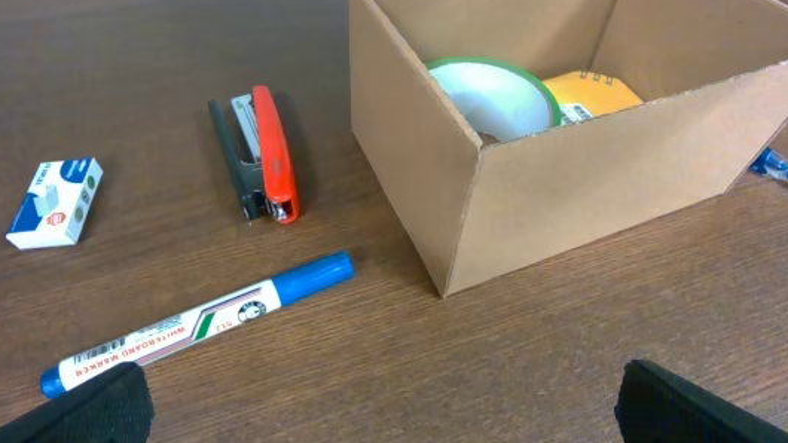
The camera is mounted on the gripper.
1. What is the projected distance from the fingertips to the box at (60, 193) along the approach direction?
About 162 mm along the axis.
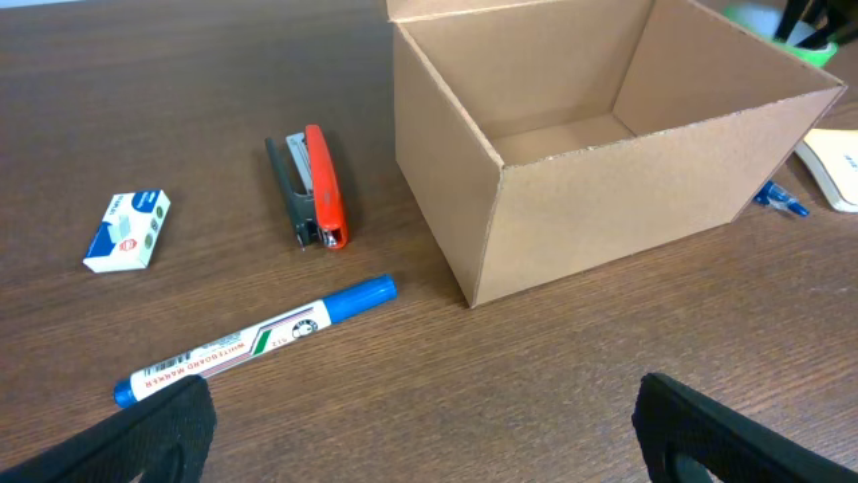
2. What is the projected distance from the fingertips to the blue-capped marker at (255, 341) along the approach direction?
About 99 mm along the axis.
